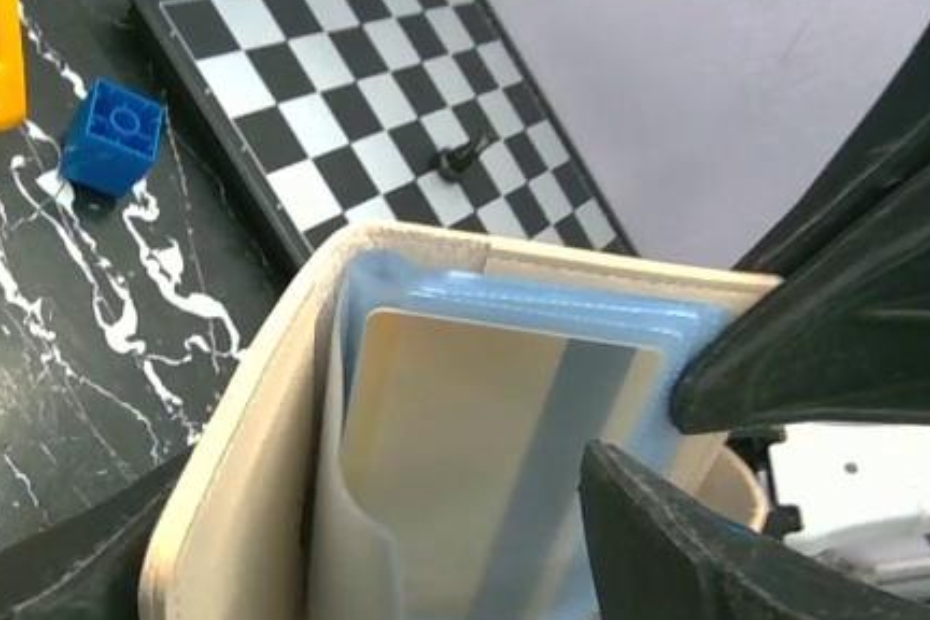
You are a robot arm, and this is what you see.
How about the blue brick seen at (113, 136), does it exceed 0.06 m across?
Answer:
nope
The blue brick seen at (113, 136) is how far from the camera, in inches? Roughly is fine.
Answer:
15 in
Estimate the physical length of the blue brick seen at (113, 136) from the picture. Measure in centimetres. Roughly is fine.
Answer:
5 cm
